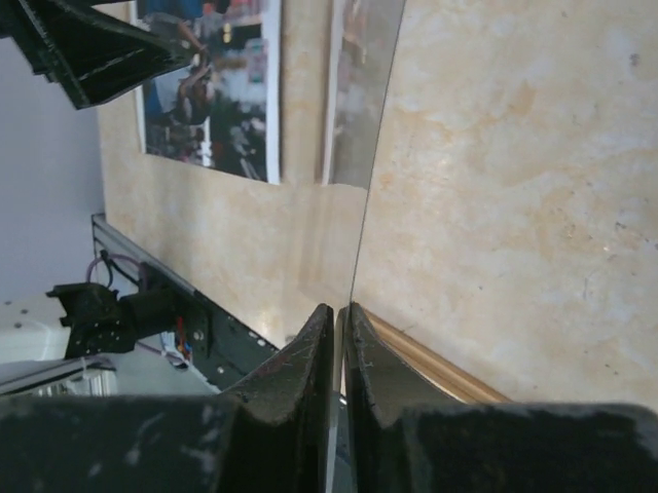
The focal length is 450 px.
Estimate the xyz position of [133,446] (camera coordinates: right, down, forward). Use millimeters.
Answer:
(-14, 14, 32)

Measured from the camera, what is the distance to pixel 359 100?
0.34m

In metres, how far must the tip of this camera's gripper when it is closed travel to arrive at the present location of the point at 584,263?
0.17

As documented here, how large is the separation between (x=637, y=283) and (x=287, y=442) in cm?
24.9

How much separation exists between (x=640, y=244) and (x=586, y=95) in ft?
0.28

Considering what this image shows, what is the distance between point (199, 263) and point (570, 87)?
45.8cm

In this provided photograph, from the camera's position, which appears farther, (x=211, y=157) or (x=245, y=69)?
(x=211, y=157)

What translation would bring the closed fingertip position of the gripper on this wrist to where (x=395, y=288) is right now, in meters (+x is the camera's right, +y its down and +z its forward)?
(0.049, 0.011, 0.199)

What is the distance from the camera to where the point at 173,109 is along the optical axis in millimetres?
539

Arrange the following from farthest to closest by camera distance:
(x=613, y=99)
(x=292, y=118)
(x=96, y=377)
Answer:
(x=96, y=377) > (x=292, y=118) > (x=613, y=99)

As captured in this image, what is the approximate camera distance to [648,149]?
21.3cm

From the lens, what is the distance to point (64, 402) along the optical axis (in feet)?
0.11

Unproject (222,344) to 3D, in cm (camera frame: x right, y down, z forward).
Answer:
(-13.2, 12.2, 56.0)

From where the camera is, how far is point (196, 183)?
53.6 cm

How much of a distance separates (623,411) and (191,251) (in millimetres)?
584

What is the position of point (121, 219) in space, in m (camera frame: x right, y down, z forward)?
(-0.335, -0.044, 0.734)

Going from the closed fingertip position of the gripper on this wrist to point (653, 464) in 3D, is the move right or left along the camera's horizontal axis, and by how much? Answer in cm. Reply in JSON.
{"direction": "right", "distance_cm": 2.0}

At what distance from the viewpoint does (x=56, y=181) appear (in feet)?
2.52

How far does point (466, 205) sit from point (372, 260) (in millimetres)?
96

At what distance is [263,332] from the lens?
0.50m

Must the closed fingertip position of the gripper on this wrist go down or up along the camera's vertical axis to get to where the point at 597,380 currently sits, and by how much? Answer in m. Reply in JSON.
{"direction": "down", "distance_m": 0.057}

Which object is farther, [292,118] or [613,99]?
[292,118]

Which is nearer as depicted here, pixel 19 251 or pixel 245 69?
pixel 245 69

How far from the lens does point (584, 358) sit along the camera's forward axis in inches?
9.98

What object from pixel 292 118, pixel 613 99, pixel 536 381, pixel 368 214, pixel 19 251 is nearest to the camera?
pixel 613 99

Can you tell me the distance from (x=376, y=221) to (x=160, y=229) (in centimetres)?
39.3

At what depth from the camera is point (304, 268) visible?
42.4 cm
